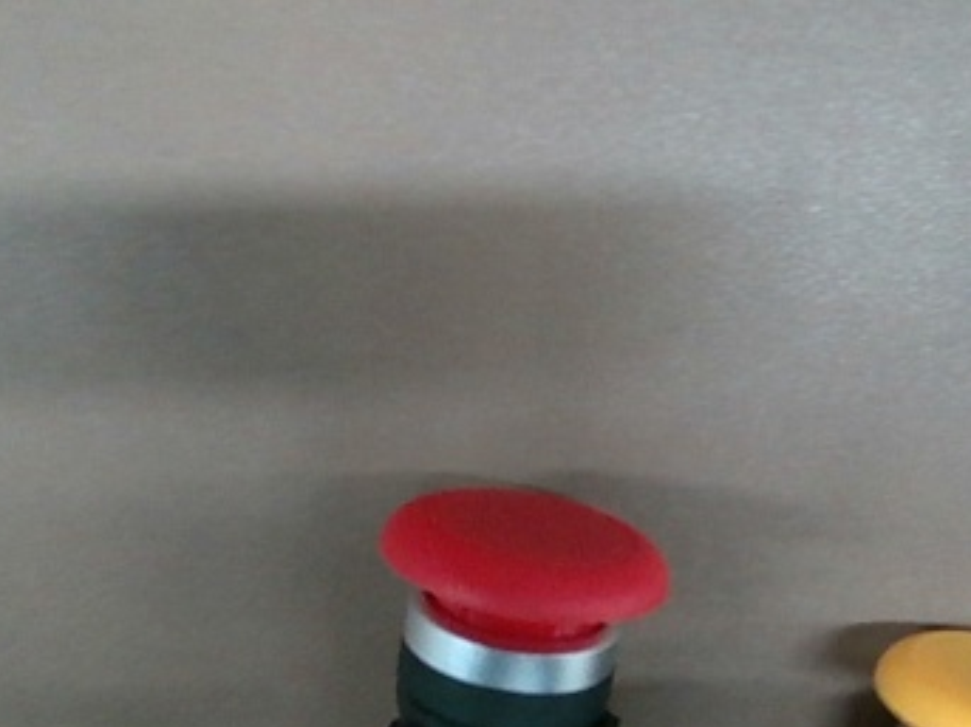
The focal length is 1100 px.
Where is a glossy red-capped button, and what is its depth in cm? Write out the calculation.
Position in the image: (533, 572)
Endpoints: (382, 552), (665, 587)
Size in the image = sqrt((665 - 382)^2 + (587 - 552)^2) = 285 px
Real size: about 3.8 cm
Depth = focal length * real size / size in the image = 1100 * 3.8 / 285 = 14.7 cm
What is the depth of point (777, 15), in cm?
15.9
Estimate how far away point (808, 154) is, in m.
0.16
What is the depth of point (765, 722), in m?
0.18
